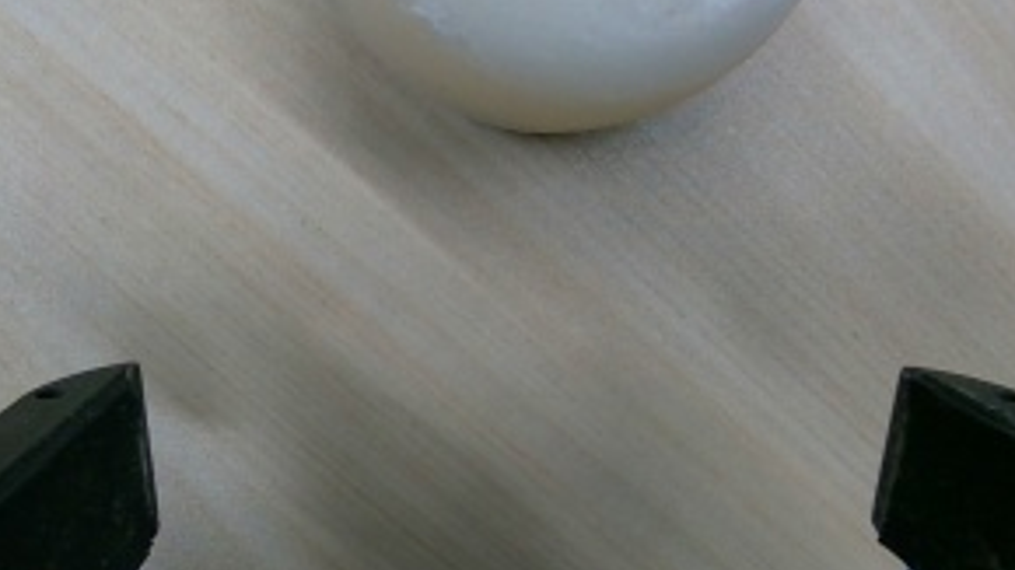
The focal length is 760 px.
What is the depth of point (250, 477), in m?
0.127
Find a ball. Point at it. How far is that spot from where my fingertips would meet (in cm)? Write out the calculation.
Where the fingertips would meet: pixel (506, 386), depth ~ 11.2 cm
Ball: pixel (579, 15), depth ~ 8.1 cm
Forward = object depth - fingertip depth = 8.1 - 11.2 = -3.1 cm
Right of the fingertips ~ 0.5 cm
Down from the fingertips ~ -4.1 cm
Straight-line distance = sqrt(forward**2 + right**2 + down**2) = sqrt((-3.1)**2 + 0.5**2 + (-4.1)**2) = 5.2 cm
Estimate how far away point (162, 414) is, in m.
0.123
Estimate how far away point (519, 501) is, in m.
0.133
